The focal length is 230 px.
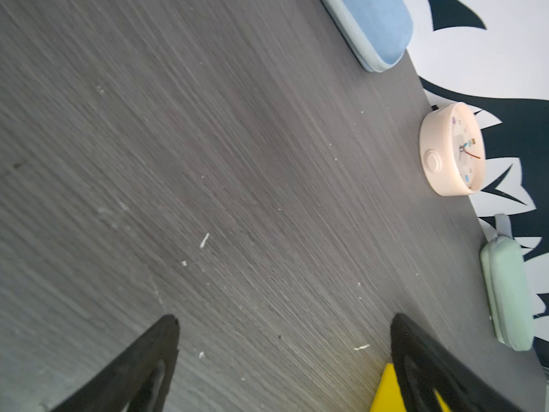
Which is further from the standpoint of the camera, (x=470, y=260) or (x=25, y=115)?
(x=470, y=260)

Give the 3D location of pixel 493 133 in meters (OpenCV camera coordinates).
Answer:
(0.335, -0.105, 0.350)

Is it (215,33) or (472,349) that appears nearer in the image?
(215,33)

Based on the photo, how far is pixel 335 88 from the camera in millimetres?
238

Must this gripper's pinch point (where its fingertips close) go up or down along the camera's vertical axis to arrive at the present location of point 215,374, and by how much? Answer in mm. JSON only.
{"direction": "down", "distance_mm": 52}

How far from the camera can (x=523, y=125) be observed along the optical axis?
0.325m

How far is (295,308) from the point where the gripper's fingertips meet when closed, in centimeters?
9.7

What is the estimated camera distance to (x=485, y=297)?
42.0cm

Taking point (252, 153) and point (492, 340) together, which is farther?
point (492, 340)

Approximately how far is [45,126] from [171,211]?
0.230 ft

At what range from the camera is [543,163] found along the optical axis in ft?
1.113

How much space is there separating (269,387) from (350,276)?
0.113m

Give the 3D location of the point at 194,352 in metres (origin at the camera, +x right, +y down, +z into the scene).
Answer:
(-0.049, 0.084, 0.143)

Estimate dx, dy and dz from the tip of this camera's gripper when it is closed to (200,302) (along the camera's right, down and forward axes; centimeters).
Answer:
(-4.7, 0.8, 5.1)

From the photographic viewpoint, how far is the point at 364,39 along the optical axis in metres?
0.233

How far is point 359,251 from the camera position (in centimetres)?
23.6

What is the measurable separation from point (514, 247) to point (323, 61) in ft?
1.484

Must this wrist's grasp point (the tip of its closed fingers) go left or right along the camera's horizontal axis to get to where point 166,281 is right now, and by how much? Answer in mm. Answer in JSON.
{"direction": "left", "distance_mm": 65}

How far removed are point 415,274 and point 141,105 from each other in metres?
0.331

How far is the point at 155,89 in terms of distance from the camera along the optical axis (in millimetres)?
142

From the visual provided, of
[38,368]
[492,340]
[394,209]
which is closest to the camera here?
[38,368]

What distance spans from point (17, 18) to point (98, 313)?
142mm

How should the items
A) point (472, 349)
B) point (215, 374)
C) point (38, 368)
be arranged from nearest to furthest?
point (38, 368), point (215, 374), point (472, 349)

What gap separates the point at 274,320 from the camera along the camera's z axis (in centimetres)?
17.6

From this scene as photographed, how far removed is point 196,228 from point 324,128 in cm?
14.8

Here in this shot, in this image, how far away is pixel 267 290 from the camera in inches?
6.86

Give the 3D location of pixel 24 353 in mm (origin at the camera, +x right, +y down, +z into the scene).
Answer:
(-112, 62, 104)
